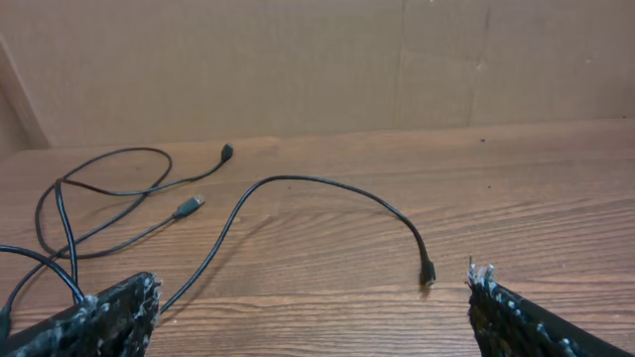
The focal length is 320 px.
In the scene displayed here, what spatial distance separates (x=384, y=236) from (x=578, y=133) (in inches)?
18.21

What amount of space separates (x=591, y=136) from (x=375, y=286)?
0.52m

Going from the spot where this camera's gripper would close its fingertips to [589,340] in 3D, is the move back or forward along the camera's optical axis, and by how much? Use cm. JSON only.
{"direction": "back", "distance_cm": 3.5}

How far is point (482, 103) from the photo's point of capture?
0.61m

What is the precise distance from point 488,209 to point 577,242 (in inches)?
3.61

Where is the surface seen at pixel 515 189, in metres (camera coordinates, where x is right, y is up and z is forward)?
(0.263, -0.014, 0.427)

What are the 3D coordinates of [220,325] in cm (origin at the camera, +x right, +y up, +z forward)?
(-8.4, -12.6, 27.5)

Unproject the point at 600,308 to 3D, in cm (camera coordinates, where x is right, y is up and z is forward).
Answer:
(24.1, -11.0, 27.2)

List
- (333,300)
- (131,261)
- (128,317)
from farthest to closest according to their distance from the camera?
(131,261) > (333,300) > (128,317)

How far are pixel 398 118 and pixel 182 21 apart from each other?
415 mm

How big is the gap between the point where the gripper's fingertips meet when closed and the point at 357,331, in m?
0.20

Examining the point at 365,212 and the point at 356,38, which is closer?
the point at 365,212

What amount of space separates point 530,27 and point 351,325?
57.6cm

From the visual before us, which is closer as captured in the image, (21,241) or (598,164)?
(21,241)

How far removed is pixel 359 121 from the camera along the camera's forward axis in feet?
2.03

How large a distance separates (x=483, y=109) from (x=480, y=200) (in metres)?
0.28

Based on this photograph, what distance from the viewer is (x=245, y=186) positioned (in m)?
0.47

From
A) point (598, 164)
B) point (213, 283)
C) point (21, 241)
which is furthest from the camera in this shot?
point (598, 164)

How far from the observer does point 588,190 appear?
417 mm

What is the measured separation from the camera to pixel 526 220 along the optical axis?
37.3 cm

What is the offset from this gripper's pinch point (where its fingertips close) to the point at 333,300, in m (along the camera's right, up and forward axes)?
(0.015, -0.077, 0.196)

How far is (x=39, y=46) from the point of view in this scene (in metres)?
0.54

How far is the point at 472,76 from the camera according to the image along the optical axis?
582 mm

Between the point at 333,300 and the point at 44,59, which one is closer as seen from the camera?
the point at 333,300

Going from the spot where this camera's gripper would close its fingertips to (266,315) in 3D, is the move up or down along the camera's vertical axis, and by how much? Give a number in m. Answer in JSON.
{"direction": "down", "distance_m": 0.086}

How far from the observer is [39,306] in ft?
0.99

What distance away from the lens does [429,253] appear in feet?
1.10
